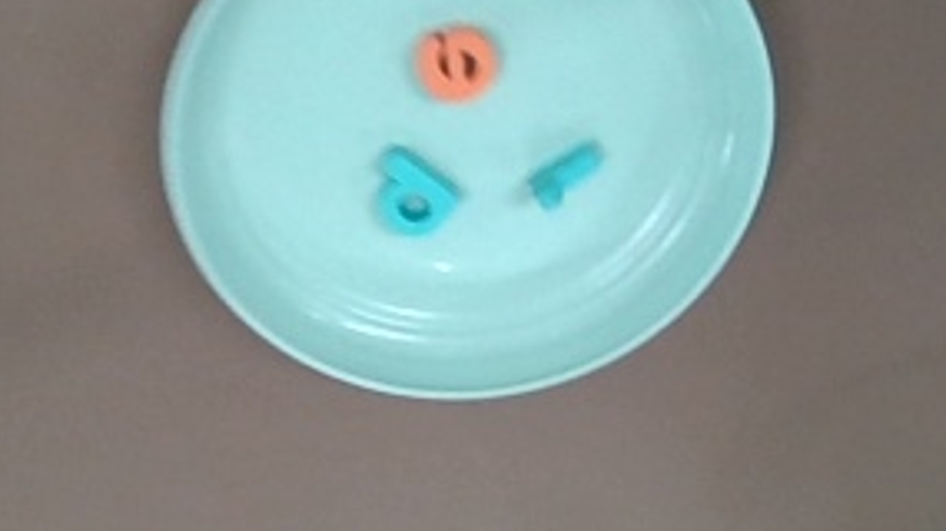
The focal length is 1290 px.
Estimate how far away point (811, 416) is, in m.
0.51
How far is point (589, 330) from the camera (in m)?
0.47
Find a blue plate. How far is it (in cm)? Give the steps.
Pixel: (482, 247)
Opposite edges: (164, 124), (771, 124)
Size in the image = 771 - 164 = 607 px
Physical size ≈ 19.6 cm
Distance = focal length × physical size / size in the image = 1290 × 19.6 / 607 = 41.7 cm
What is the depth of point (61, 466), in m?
0.51
